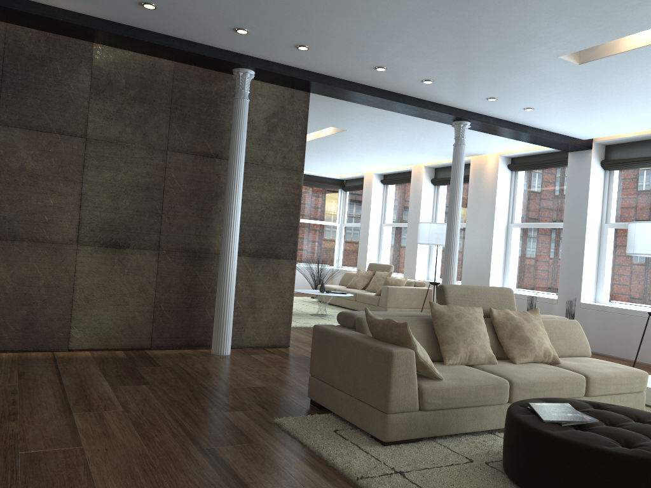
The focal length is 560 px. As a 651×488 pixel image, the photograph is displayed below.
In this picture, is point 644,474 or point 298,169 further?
point 298,169

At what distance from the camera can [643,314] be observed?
7.31 meters

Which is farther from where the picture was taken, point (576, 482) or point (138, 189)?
point (138, 189)

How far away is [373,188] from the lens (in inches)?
517

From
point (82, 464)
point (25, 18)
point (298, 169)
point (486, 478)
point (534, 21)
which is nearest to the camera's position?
point (82, 464)

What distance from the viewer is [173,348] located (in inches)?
226

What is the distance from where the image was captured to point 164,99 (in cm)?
562

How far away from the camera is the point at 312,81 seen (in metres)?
5.93

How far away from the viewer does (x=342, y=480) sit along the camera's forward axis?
9.27 feet

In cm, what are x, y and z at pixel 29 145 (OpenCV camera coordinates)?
(-266, -88, 506)

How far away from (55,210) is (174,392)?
7.21 ft

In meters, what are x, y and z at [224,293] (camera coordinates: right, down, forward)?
(-1.01, 0.50, 5.67)

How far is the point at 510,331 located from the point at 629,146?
497cm

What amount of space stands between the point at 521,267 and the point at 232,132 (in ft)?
19.4

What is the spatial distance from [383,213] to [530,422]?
10.5 meters

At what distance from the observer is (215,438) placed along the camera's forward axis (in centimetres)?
328

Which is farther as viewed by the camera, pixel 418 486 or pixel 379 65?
pixel 379 65

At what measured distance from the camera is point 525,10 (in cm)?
411

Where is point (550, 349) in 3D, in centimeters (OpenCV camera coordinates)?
(177, 84, 445)

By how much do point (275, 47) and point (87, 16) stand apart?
1.65 meters

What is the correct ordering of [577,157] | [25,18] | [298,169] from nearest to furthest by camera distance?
[25,18] → [298,169] → [577,157]

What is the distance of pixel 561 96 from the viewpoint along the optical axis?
240 inches

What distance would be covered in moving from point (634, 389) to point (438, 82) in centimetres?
346
